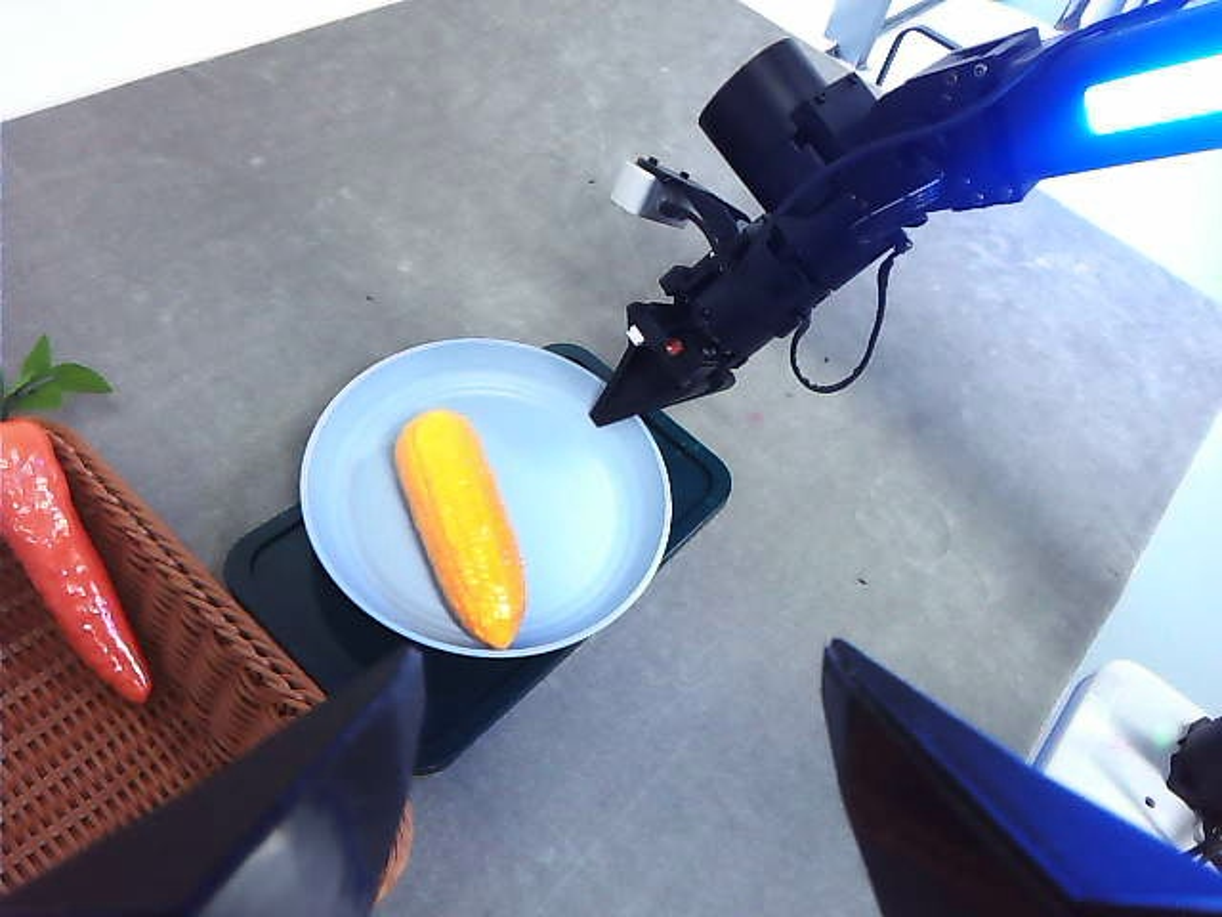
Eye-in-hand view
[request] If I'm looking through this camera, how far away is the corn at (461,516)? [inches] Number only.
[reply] 18.5
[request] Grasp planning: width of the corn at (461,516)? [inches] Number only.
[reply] 1.9
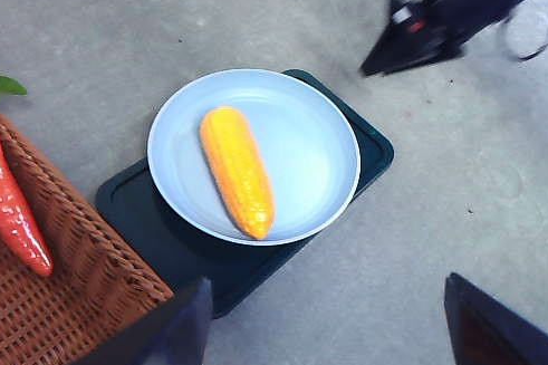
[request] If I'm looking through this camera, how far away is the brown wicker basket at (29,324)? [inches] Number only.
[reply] 15.0
